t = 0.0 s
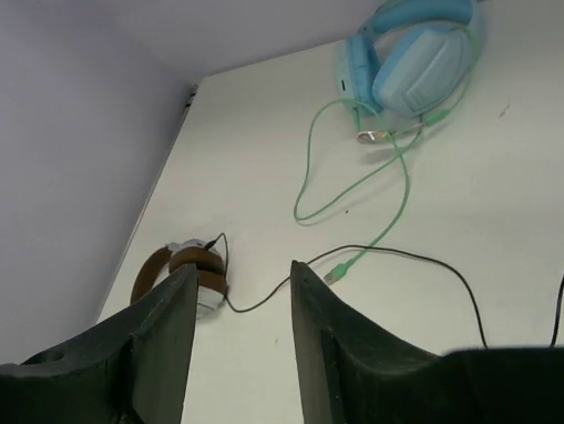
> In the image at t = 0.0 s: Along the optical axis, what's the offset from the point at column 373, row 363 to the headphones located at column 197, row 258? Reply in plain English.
Relative to the point at column 373, row 363, the headphones located at column 197, row 258 are further back by 552 millimeters.
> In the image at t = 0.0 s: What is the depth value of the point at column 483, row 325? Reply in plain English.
The photo places the point at column 483, row 325 at a depth of 420 millimeters.
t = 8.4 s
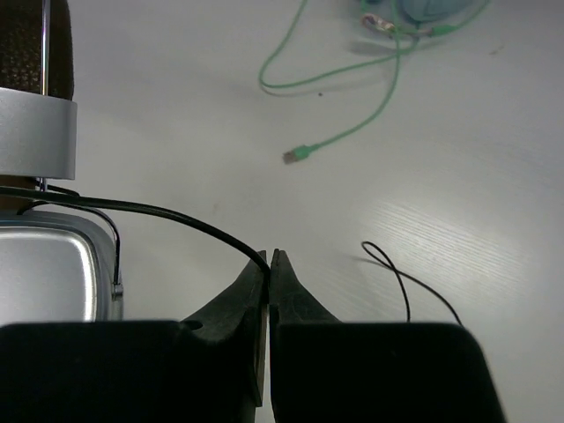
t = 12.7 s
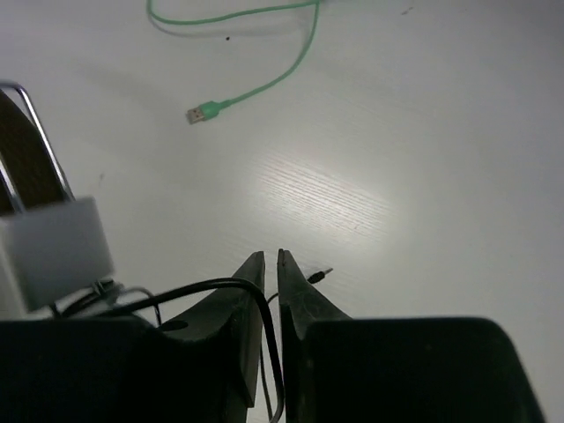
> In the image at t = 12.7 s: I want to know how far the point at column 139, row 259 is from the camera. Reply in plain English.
The camera sees the point at column 139, row 259 at a depth of 312 millimeters.
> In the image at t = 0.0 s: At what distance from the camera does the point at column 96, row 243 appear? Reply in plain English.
The range from the camera to the point at column 96, row 243 is 871 millimeters.
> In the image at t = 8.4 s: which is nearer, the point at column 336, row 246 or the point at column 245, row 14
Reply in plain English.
Comparing the point at column 336, row 246 and the point at column 245, row 14, the smaller distance from the camera belongs to the point at column 336, row 246.
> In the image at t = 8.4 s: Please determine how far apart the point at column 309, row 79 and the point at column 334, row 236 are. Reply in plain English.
Straight-line distance, the point at column 309, row 79 to the point at column 334, row 236: 204 millimeters.
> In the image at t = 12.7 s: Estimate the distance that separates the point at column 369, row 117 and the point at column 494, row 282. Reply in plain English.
The segment joining the point at column 369, row 117 and the point at column 494, row 282 has a length of 224 millimeters.
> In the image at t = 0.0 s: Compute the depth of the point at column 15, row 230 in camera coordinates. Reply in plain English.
The point at column 15, row 230 lies at roughly 759 millimeters from the camera.
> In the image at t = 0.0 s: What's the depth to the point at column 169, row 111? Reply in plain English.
The depth of the point at column 169, row 111 is 997 millimeters.
